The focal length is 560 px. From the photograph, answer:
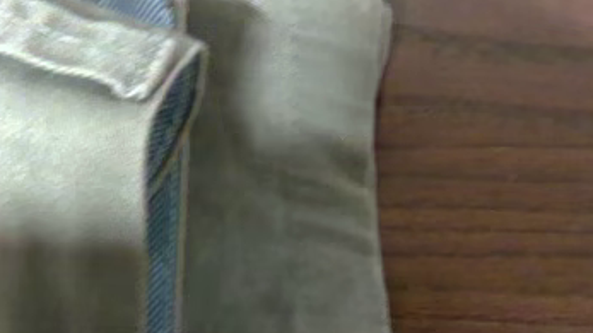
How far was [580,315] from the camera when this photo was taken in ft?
0.385

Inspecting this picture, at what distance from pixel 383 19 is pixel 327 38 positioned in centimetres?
1.5

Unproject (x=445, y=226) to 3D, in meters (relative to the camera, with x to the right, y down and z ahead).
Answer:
(0.034, 0.014, 0.127)

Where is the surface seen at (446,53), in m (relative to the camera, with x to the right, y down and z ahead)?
(0.035, -0.026, 0.136)

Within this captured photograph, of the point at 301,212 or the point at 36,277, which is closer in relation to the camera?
the point at 36,277

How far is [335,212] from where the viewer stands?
0.125 meters

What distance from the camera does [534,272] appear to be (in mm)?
121

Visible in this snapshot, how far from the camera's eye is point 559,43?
0.132 m

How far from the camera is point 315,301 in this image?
0.400ft

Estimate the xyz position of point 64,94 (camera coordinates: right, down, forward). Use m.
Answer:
(-0.043, -0.013, 0.102)

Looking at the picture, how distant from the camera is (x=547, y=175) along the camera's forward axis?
125 mm

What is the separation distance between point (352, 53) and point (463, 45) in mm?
27

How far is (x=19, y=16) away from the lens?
103 mm

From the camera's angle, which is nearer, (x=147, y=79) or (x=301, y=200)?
(x=147, y=79)

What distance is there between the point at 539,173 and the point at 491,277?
0.026 metres

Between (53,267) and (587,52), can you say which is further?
(587,52)

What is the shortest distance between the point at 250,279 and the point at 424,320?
1.58 inches

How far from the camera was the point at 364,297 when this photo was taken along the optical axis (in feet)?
0.400

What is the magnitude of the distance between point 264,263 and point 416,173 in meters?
0.041

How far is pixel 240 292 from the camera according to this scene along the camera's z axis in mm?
121
